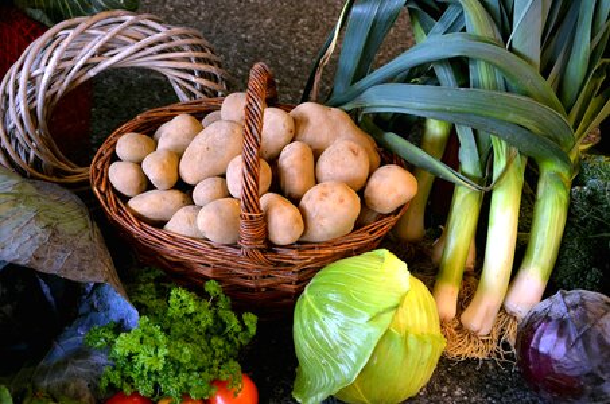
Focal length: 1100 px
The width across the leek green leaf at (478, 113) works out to 0.04m.
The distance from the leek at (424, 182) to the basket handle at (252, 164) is 0.32m.
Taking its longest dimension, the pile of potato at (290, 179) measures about 0.35m.
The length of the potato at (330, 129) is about 0.12m.
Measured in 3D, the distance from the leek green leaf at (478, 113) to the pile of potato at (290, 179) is 0.22m.
